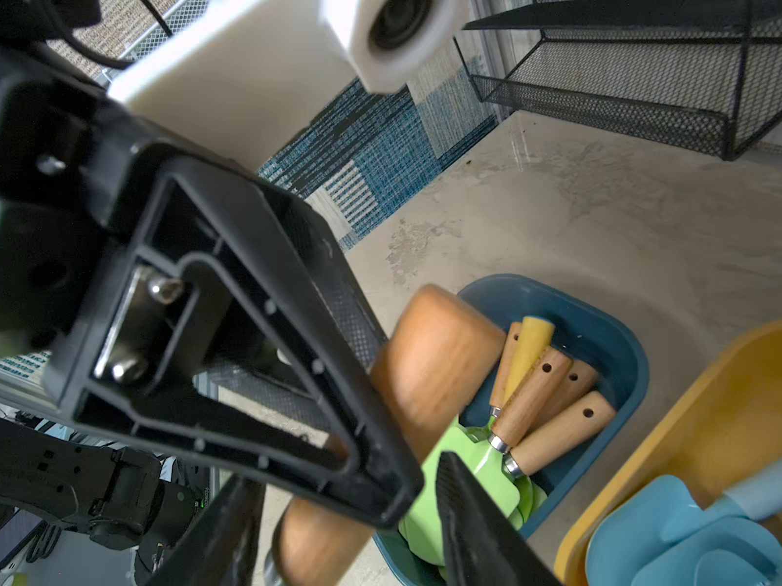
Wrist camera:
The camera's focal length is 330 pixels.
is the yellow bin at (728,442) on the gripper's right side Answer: Yes
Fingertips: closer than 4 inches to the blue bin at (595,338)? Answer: No
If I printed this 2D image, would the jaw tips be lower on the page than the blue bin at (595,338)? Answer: Yes
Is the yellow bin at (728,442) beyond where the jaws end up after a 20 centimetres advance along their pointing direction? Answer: No
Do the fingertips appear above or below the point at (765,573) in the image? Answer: Above
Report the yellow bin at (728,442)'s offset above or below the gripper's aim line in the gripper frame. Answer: Down: 4.1 inches
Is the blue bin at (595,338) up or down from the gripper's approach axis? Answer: Down
